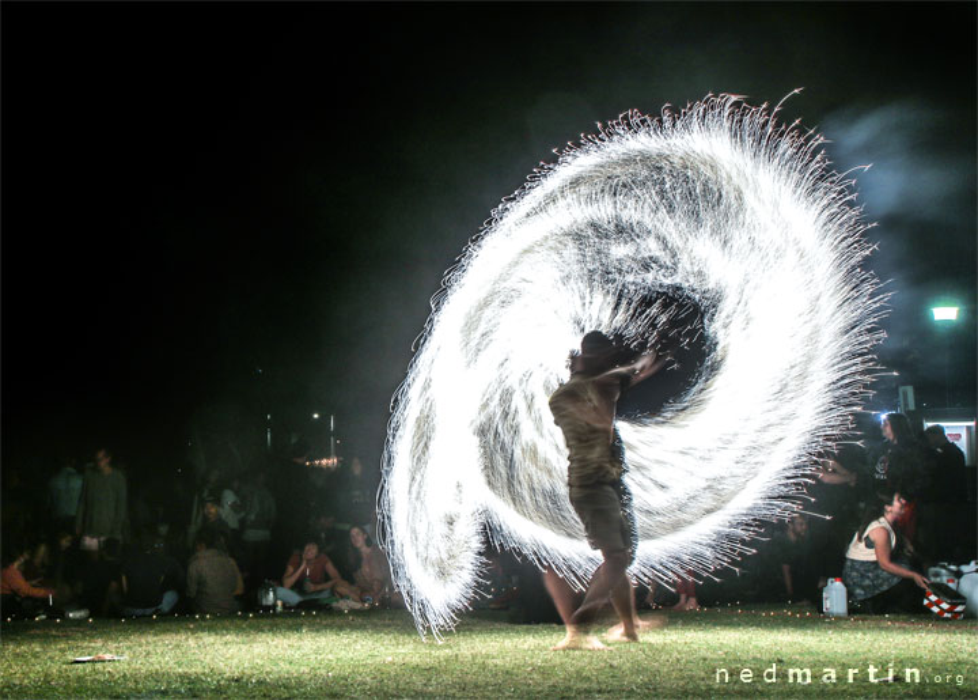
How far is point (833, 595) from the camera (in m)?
10.617
